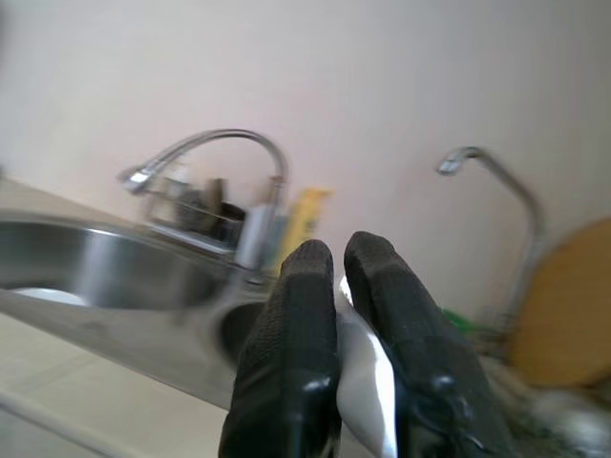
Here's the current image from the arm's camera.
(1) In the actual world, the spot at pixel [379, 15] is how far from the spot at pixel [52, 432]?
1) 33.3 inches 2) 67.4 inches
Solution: 1
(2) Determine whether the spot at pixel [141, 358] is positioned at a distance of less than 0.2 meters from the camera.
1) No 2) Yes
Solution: 1
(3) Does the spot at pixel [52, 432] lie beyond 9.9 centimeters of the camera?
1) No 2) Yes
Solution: 2
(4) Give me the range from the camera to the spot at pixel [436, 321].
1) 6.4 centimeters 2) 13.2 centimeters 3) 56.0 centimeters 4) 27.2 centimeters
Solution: 1
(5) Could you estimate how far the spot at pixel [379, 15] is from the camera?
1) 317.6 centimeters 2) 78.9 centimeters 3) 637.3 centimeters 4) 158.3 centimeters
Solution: 2
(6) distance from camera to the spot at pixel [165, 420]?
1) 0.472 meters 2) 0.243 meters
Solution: 2
